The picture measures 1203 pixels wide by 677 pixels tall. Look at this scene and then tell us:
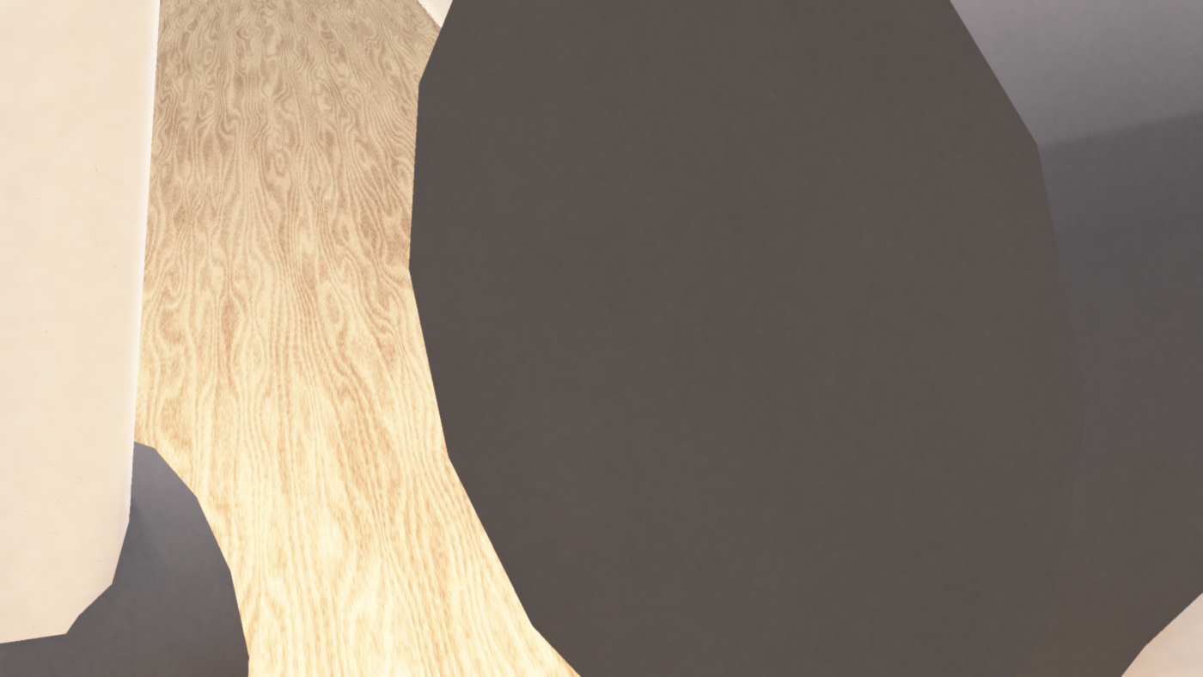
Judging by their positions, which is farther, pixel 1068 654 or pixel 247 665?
pixel 247 665

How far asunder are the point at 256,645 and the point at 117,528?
0.458 metres

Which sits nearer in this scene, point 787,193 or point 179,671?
point 787,193

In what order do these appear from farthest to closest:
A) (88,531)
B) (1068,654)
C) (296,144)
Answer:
(296,144) > (88,531) > (1068,654)

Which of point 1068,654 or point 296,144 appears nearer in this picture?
point 1068,654

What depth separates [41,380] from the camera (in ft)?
1.701

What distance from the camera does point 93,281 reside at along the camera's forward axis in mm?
517

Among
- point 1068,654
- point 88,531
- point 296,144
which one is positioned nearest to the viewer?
point 1068,654

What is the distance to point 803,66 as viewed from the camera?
0.685ft

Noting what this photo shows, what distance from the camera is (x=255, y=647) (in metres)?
1.007

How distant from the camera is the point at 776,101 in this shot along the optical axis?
0.212m

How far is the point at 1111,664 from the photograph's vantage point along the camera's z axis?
0.217 m

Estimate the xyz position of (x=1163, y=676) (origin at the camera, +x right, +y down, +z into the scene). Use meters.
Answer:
(0.050, 0.030, 0.219)

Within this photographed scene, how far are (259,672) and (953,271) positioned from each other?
808mm

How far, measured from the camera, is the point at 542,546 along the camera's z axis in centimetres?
25.2

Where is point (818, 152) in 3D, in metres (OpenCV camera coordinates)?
(0.018, -0.016, 0.209)

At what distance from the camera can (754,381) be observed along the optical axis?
0.726ft

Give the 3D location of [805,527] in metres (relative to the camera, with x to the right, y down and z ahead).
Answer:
(0.018, 0.017, 0.220)

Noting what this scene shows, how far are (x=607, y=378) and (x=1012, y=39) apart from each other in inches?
2.34

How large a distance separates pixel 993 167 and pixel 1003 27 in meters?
0.011

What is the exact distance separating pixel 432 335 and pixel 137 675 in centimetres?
32.4

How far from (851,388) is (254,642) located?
827 mm

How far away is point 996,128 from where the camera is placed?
193 mm
